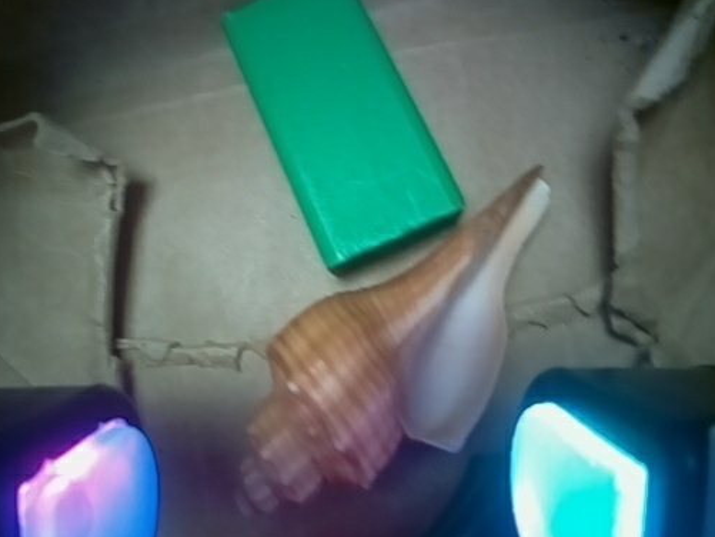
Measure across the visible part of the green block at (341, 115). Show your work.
True size ≈ 2.9 cm
Edges: (275, 145), (405, 87)
Size in pixels = √((405 − 275)² + (145 − 87)²) = 142 px
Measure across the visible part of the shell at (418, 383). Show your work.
True size ≈ 3.1 cm
Edges: (361, 290), (458, 448)
Size in pixels = √((458 − 361)² + (448 − 290)²) = 185 px
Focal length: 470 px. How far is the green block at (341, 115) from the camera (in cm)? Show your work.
Depth = focal length × true size ÷ size in pixels = 470 × 2.9 ÷ 142 = 9.6 cm
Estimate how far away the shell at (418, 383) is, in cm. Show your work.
Depth = focal length × true size ÷ size in pixels = 470 × 3.1 ÷ 185 = 7.9 cm
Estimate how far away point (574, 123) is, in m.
0.10
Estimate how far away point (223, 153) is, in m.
0.11
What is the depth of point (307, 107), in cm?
9.6
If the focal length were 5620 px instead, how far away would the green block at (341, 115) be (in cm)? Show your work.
Depth = focal length × true size ÷ size in pixels = 5620 × 2.9 ÷ 142 = 114.8 cm
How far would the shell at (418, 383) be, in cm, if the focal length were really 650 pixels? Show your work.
Depth = focal length × true size ÷ size in pixels = 650 × 3.1 ÷ 185 = 10.9 cm
